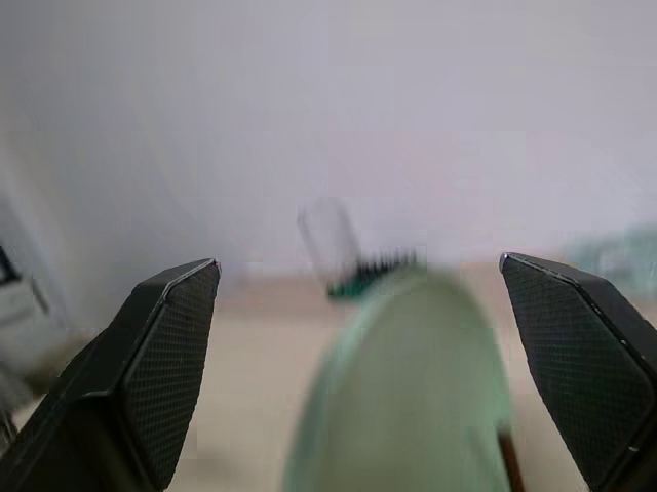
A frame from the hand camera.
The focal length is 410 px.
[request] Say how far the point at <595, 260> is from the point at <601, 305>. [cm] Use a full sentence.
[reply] The real-world distance between the point at <595, 260> and the point at <601, 305> is approximately 55.7 centimeters.
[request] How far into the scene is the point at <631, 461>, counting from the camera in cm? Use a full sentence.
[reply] The distance between the lens and the point at <631, 461> is 6.3 centimeters.
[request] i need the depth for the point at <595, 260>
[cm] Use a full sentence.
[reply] The point at <595, 260> appears at a camera distance of 53.0 centimeters.
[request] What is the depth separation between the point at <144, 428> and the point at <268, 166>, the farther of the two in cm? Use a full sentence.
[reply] The front-to-back separation from the point at <144, 428> back to the point at <268, 166> is 75.4 centimeters.
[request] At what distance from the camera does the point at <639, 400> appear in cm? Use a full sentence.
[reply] The distance between the camera and the point at <639, 400> comes out to 6.1 centimeters.
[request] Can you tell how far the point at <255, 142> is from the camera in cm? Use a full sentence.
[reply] The distance between the lens and the point at <255, 142> is 81.2 centimeters.
